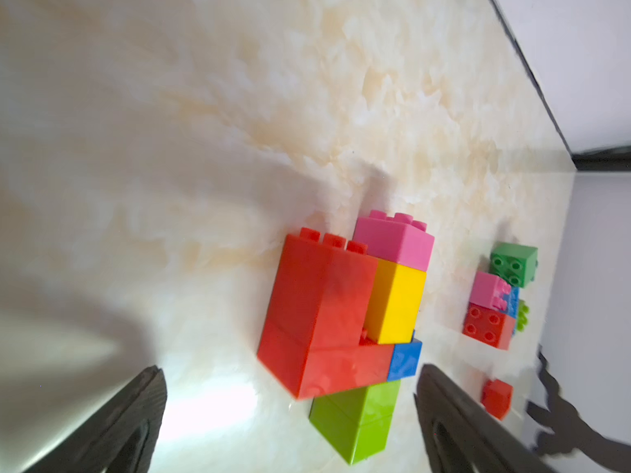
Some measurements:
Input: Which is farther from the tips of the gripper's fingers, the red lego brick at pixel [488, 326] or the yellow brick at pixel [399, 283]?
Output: red lego brick
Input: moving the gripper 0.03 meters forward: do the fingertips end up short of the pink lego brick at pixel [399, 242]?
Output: yes
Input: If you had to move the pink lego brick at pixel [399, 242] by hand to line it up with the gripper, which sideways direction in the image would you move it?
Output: left
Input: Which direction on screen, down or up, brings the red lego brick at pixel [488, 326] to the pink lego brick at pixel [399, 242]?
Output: up
